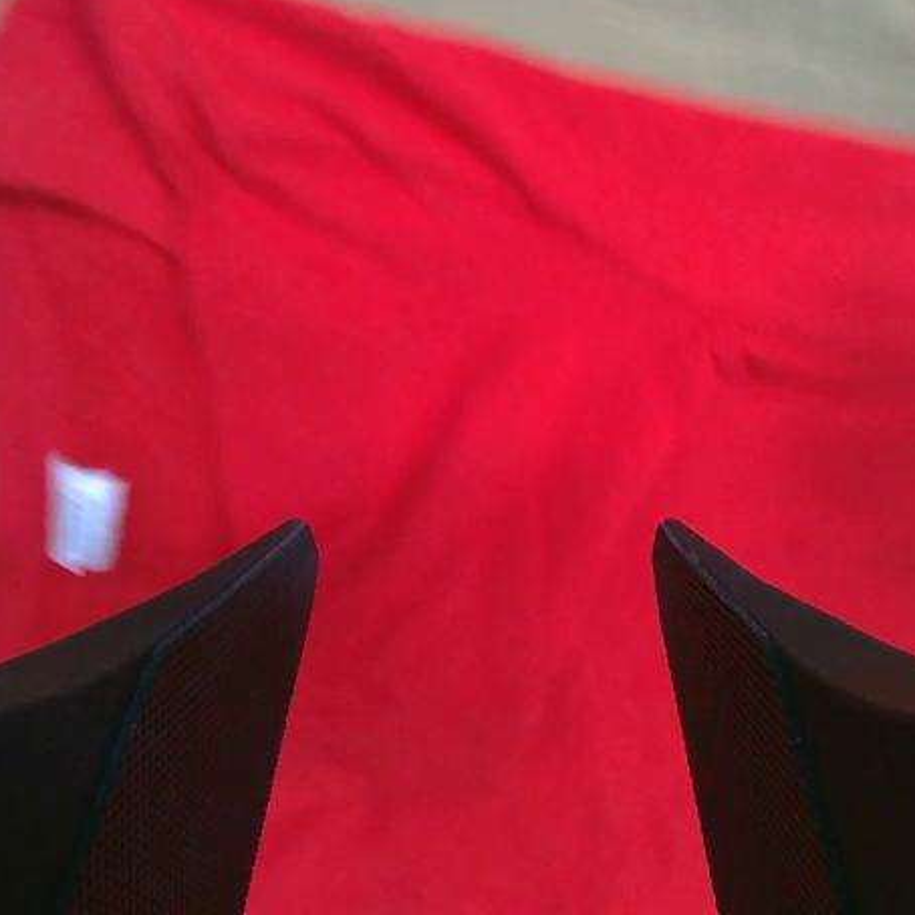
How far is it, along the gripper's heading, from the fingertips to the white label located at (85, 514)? 42 mm
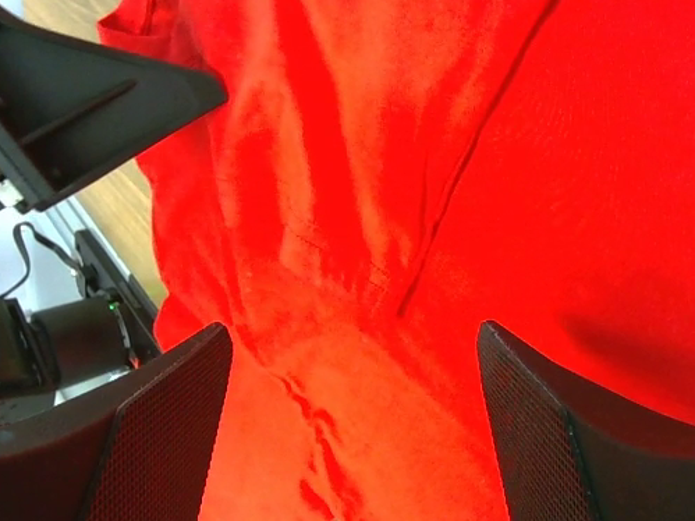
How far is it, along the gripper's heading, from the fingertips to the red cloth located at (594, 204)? 27 mm
